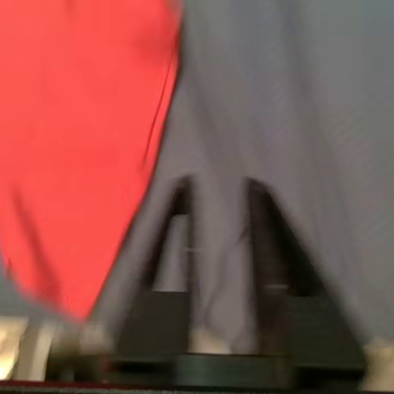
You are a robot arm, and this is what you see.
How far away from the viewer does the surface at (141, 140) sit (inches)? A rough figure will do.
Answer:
13 in
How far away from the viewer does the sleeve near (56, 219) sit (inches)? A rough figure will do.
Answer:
13 in
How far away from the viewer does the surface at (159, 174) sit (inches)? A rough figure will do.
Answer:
13 in
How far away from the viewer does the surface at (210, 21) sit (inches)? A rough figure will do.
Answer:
13 in
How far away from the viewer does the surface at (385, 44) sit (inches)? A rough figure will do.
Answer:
11 in
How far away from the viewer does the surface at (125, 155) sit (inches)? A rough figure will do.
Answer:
13 in
